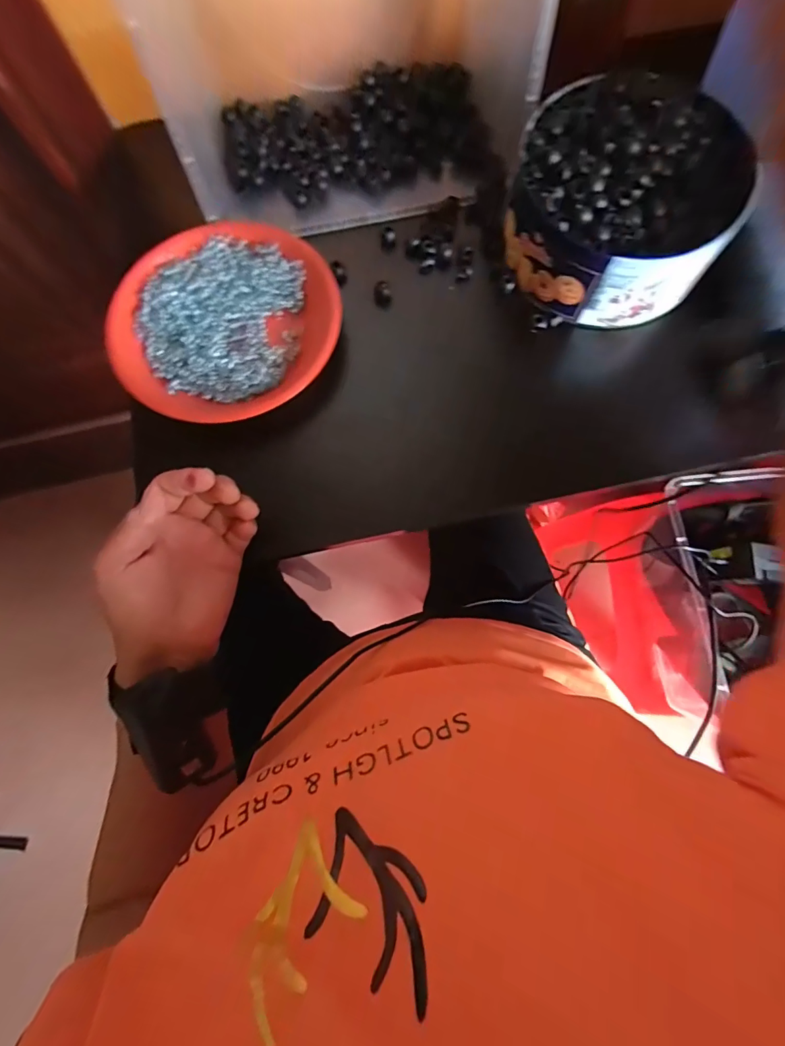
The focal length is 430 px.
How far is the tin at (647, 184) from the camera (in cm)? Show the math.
Edge pixels: (632, 71), (630, 327)
Real size: about 21.8 cm
Size in the image = sqrt((632 - 630)^2 + (327 - 71)^2) = 256 px
Distance from the camera = focal length * real size / size in the image = 430 * 21.8 / 256 = 36.6 cm
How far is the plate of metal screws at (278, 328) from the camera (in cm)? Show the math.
Edge pixels: (104, 322), (341, 322)
Real size: about 20.9 cm
Size in the image = 341 - 104 = 237 px
Distance from the camera = focal length * real size / size in the image = 430 * 20.9 / 237 = 37.9 cm
